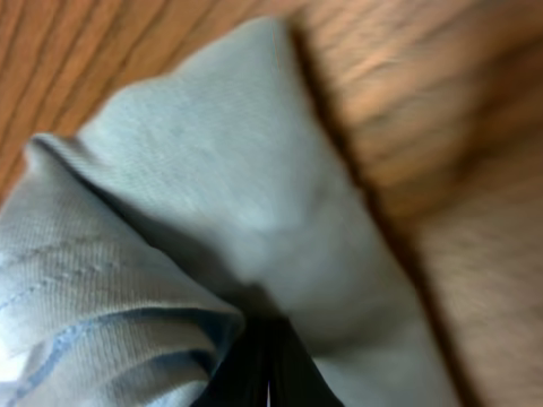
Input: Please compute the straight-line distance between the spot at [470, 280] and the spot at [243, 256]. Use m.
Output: 0.061m
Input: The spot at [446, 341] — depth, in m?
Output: 0.107m
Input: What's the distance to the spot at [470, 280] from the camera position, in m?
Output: 0.097m
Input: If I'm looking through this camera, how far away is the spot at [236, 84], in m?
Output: 0.093m
